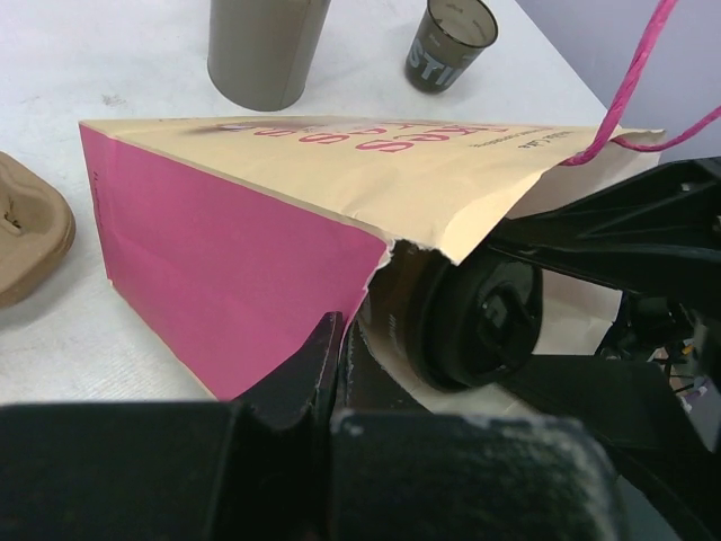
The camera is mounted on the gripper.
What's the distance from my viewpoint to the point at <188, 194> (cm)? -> 18.0
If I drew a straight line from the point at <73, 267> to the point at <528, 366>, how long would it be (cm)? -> 35.0
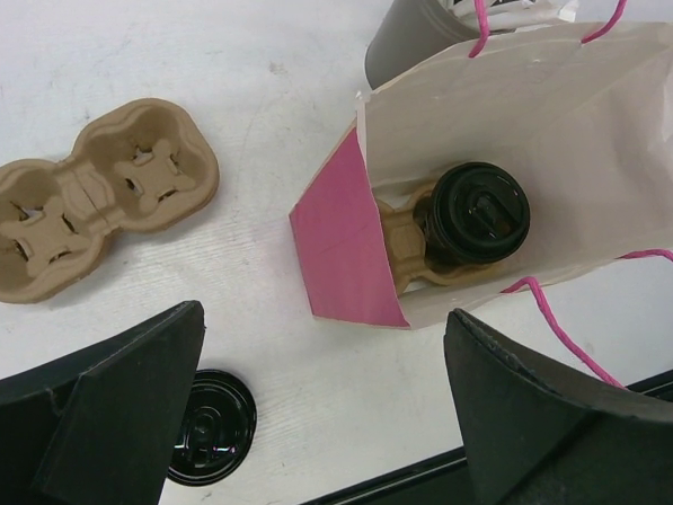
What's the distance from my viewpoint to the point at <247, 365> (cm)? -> 43.3
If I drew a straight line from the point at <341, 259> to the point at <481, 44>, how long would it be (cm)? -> 14.0
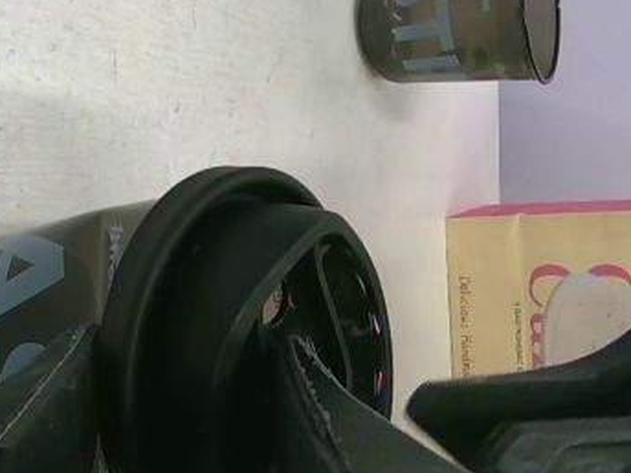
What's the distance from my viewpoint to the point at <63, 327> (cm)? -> 16.1
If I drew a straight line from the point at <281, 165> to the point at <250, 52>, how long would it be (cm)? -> 5.5
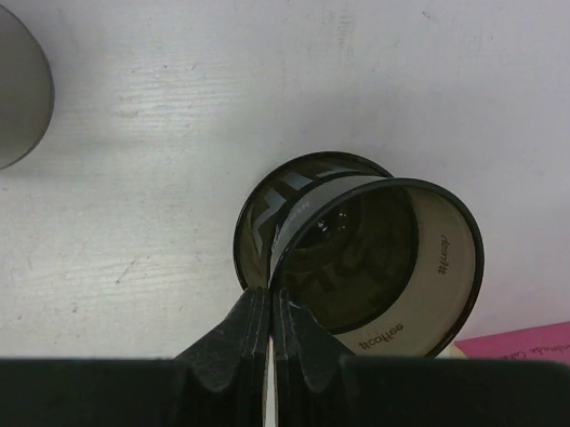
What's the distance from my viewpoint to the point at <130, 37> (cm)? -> 25.2
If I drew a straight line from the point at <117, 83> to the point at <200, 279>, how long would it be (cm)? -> 13.7
